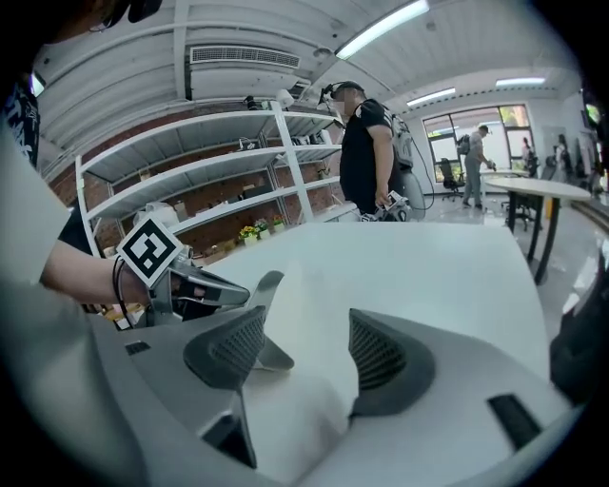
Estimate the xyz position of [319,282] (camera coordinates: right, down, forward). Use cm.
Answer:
(2.3, 7.7, 25.1)

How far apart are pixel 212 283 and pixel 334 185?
2.683 meters

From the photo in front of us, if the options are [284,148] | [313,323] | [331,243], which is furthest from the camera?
[284,148]

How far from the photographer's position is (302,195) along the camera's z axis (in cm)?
144.8

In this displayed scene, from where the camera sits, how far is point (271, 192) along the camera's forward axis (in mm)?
1264

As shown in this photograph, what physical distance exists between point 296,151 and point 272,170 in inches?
20.58

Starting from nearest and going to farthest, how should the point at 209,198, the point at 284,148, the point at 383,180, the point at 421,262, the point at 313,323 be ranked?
the point at 313,323
the point at 421,262
the point at 383,180
the point at 284,148
the point at 209,198

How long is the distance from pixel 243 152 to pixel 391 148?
112.8 centimetres

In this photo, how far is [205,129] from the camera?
1.000 m

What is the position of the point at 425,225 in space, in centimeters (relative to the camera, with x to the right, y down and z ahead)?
(31.2, -3.7, 31.3)

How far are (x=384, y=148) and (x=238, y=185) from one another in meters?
1.645

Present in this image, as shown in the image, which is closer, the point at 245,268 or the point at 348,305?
the point at 348,305

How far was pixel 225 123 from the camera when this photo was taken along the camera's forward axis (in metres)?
1.043

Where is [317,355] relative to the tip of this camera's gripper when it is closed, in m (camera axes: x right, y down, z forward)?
(0.018, 0.067, 0.020)

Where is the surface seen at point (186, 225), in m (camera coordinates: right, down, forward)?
(-0.912, -0.108, 0.910)

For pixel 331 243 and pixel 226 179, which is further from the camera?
pixel 226 179

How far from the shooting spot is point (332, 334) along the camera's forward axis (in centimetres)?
14.7

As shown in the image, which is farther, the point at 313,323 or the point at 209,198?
the point at 209,198

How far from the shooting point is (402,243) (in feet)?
0.915

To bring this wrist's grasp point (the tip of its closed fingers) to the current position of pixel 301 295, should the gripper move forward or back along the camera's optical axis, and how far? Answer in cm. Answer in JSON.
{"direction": "forward", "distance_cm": 12.8}

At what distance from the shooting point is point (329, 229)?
21.36 inches

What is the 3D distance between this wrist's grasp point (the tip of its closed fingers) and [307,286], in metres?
0.149

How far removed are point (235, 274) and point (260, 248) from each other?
0.198m

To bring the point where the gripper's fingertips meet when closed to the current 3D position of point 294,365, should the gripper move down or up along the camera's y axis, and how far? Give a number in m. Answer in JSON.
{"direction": "down", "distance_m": 0.075}

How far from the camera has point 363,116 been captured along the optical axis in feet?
2.146

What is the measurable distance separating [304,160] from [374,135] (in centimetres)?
155.6

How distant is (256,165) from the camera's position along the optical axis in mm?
1550
